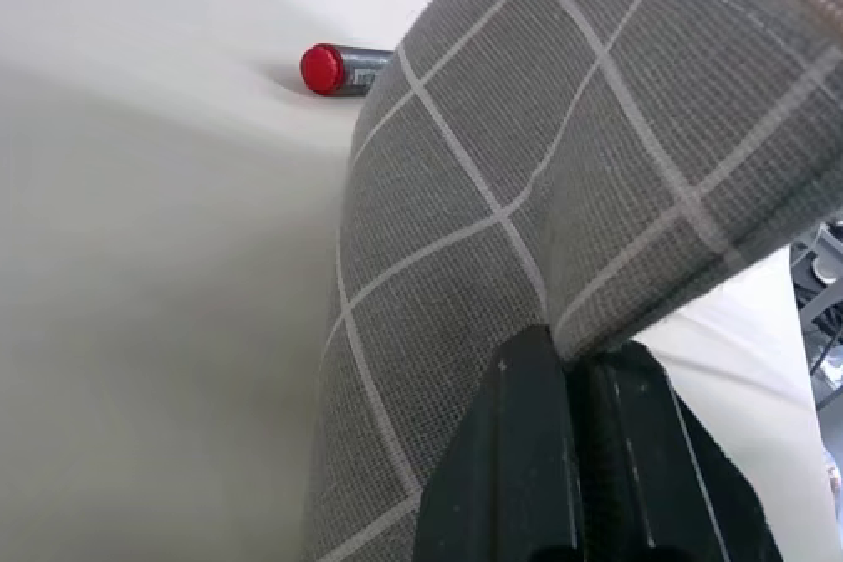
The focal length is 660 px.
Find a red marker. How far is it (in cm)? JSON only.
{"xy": [338, 66], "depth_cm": 23.7}
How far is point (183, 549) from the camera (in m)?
0.098
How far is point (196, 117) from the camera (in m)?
0.179
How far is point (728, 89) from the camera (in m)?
0.074
